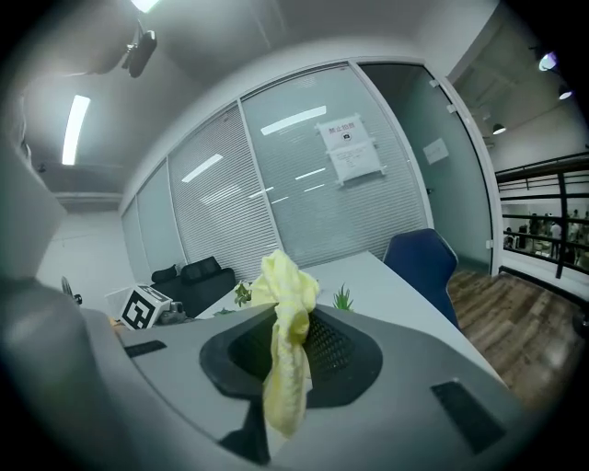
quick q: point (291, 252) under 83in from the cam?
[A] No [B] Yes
[B] Yes
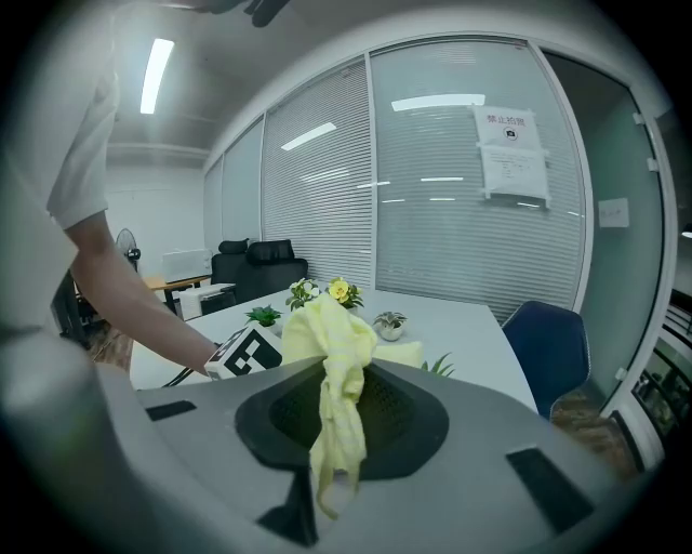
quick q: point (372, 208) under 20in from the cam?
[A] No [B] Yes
[A] No
